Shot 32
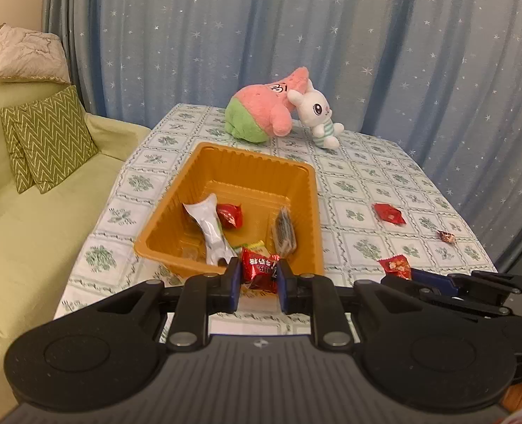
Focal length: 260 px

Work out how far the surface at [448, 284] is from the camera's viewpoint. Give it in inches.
The surface at [448, 284] sits about 6.5 inches away.

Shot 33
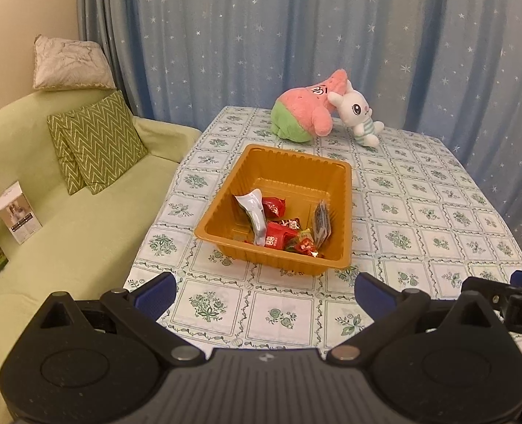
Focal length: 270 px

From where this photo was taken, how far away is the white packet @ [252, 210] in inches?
It's about 17.3 inches away.

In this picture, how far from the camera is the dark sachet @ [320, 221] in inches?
That's 16.6 inches.

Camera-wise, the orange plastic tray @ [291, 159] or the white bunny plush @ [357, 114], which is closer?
The orange plastic tray, I think.

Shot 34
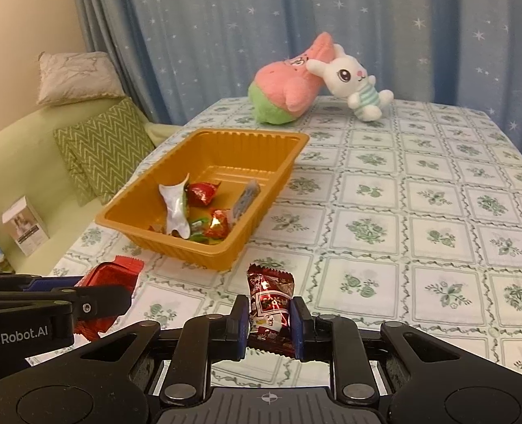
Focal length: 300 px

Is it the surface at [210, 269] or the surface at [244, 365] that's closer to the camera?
That's the surface at [244, 365].

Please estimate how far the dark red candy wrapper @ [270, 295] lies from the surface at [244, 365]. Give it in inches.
roughly 6.0 inches

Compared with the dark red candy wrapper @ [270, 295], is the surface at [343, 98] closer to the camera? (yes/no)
no

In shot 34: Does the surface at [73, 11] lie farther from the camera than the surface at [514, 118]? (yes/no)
yes

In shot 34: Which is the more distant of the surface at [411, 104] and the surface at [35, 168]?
It would be the surface at [35, 168].

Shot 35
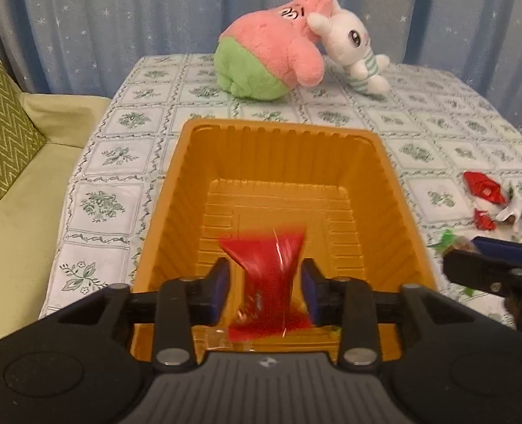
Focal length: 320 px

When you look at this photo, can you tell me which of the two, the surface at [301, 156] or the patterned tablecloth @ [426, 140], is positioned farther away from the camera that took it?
The patterned tablecloth @ [426, 140] is the farther one.

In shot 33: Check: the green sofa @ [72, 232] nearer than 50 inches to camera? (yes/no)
yes

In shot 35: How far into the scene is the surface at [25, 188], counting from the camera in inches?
Estimated at 30.2 inches.

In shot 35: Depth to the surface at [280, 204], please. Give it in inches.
Its depth is about 13.3 inches.

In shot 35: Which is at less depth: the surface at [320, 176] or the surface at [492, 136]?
Looks like the surface at [320, 176].

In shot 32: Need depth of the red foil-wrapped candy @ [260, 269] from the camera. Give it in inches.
5.5 inches.

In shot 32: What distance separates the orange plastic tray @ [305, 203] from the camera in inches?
16.0 inches, roughly.

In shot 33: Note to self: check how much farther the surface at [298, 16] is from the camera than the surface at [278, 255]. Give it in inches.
The surface at [298, 16] is farther by 19.2 inches.

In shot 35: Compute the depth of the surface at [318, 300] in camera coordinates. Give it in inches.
Depth: 3.9 inches.

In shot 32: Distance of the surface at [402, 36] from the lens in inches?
About 26.3 inches.

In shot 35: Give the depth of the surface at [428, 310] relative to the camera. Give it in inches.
It's roughly 3.3 inches from the lens.

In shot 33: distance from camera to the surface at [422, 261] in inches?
About 16.3 inches.

